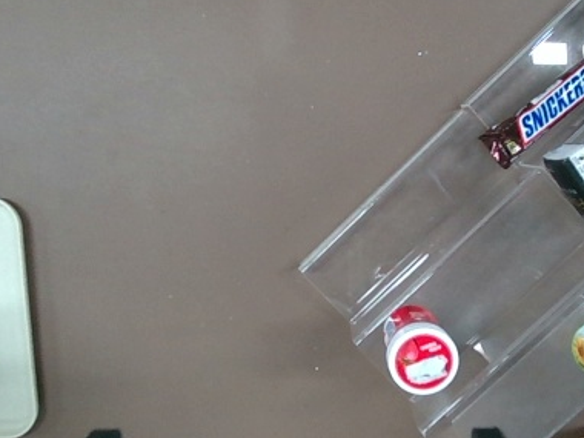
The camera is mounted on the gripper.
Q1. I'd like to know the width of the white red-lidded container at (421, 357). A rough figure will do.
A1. It measures about 2 inches.

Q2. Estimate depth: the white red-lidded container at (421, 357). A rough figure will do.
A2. Its depth is about 17 inches.

